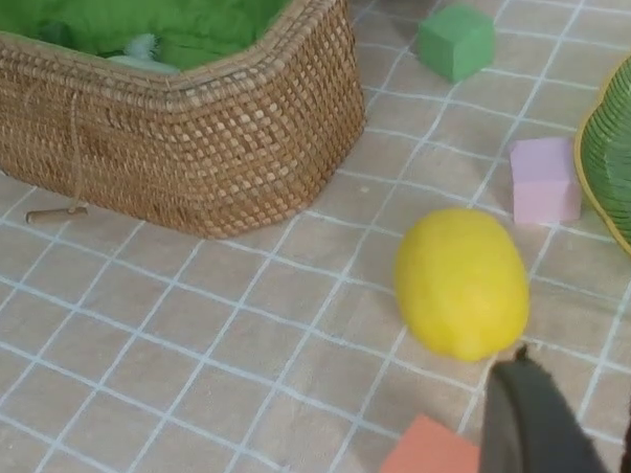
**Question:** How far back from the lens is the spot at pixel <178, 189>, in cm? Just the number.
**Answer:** 56.7

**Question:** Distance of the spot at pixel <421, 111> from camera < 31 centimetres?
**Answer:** No.

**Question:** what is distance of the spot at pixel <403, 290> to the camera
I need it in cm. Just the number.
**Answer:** 49.5

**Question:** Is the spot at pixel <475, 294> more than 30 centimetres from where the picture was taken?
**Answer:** Yes.

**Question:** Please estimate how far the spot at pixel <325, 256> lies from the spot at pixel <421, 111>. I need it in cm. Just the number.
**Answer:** 13.7

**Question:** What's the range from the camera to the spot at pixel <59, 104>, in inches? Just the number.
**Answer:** 22.1

